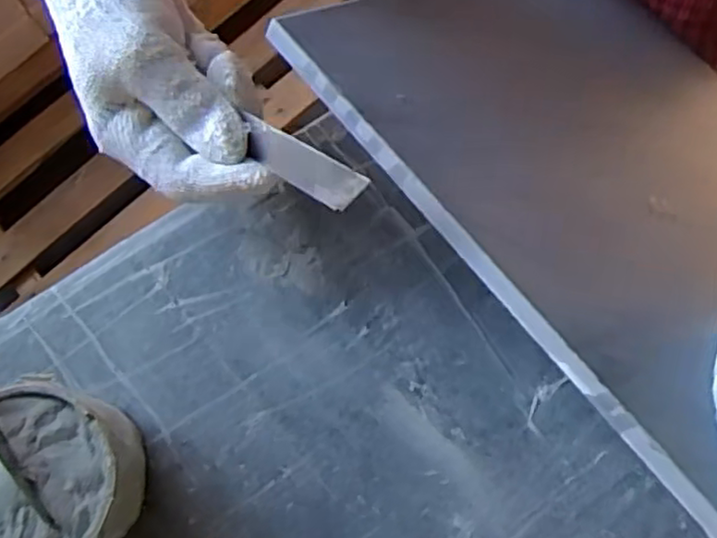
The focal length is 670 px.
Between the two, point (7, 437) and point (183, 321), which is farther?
point (183, 321)

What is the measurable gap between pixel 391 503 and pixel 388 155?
0.166 metres

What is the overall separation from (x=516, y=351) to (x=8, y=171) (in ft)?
3.091

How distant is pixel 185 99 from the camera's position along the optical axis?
29.0cm

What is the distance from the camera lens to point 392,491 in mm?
324

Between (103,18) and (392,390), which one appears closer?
(103,18)

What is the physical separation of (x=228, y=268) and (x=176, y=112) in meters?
0.097

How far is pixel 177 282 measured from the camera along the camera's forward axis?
35.9cm

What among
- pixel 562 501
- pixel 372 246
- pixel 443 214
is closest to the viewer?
pixel 443 214

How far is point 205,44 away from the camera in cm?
31.2

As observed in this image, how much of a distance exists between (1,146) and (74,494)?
35.90 inches

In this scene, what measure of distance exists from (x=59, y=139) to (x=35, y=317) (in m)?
0.772

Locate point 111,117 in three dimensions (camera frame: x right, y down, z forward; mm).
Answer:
(-111, -68, 302)

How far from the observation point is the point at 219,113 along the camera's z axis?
0.293 meters

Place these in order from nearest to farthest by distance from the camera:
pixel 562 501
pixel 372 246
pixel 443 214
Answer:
1. pixel 443 214
2. pixel 562 501
3. pixel 372 246

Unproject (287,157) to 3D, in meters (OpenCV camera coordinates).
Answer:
(-0.030, -0.046, 0.283)

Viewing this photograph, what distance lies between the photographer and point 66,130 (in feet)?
3.402

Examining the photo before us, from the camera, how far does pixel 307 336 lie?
347 mm

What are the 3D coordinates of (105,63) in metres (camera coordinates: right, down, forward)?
(-0.108, -0.087, 0.287)

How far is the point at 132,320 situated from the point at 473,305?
7.05 inches

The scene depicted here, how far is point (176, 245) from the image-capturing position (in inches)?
14.40

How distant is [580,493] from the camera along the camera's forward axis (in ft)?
1.057

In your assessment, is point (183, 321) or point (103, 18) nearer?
point (103, 18)
